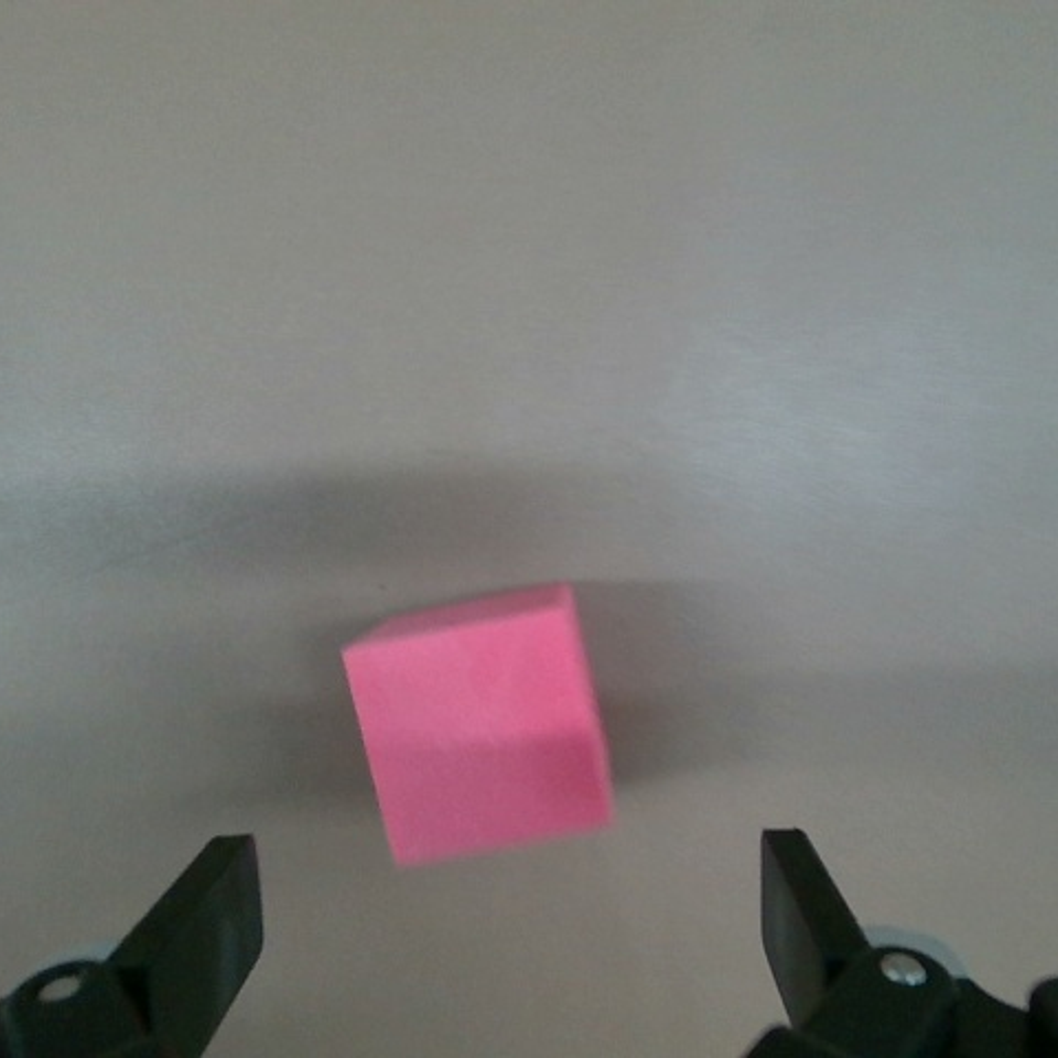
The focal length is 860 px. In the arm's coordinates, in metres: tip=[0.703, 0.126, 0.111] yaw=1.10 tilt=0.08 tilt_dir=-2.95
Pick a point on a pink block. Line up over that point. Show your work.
Pink block: at (472, 693)
Spot straight below the gripper: (535, 757)
Offset right in the picture ≈ -0.016 m
Offset up in the picture ≈ 0.016 m
Picture right, in the arm's axes = (cos(yaw), sin(yaw)) = (cos(1.10), sin(1.10)) = (0.454, 0.891)
Picture up, in the arm's axes = (-sin(yaw), cos(yaw)) = (-0.891, 0.454)
Move = offset right · picture right + offset up · picture up = -0.016 · (0.454, 0.891) + 0.016 · (-0.891, 0.454) = (-0.022, -0.007) m
New position = tip + move = (0.703, 0.126) + (-0.022, -0.007) = (0.681, 0.119) m
Length of the move = √((-0.022)² + (-0.007)²) = 0.023 m
Lined up before the move (within 0.02 m)? 0.023 ≥ 0.02, so no
